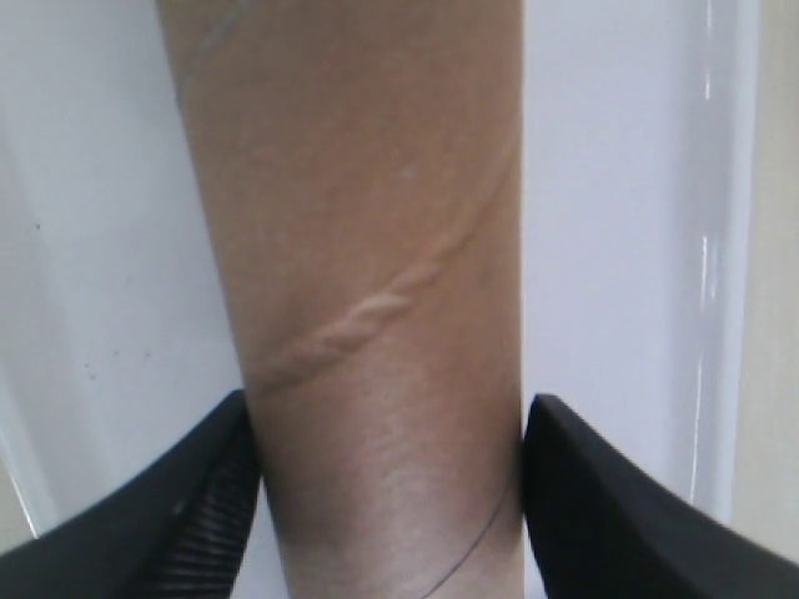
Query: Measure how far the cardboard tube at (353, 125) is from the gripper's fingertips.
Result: roughly 2.6 in
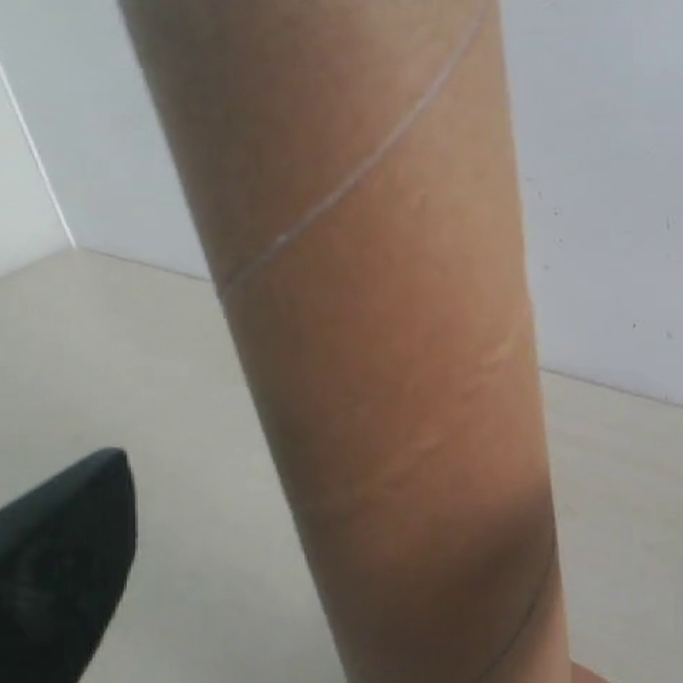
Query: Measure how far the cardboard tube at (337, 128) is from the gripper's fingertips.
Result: roughly 2.6 in
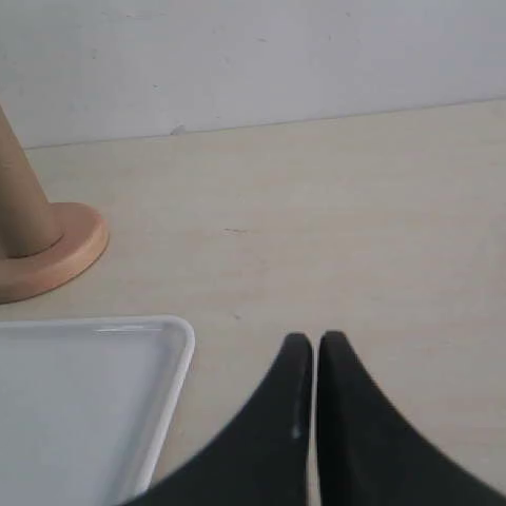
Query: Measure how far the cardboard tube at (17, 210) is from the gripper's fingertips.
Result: roughly 16.0 in
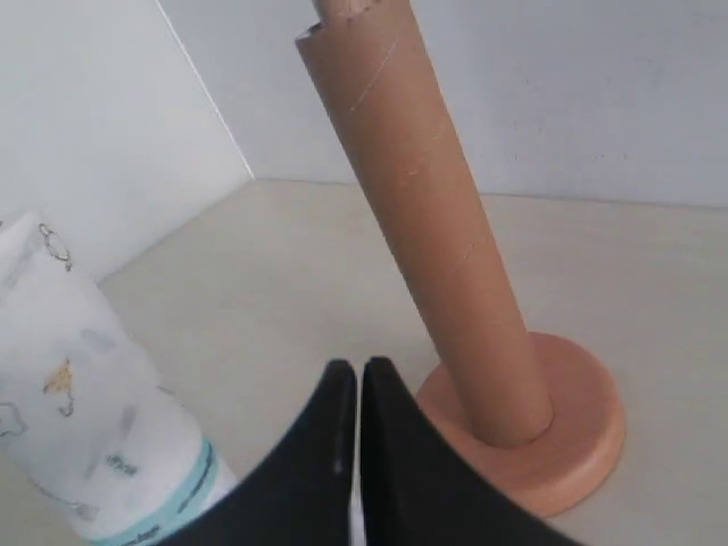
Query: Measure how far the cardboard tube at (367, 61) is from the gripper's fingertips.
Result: roughly 5.5 in
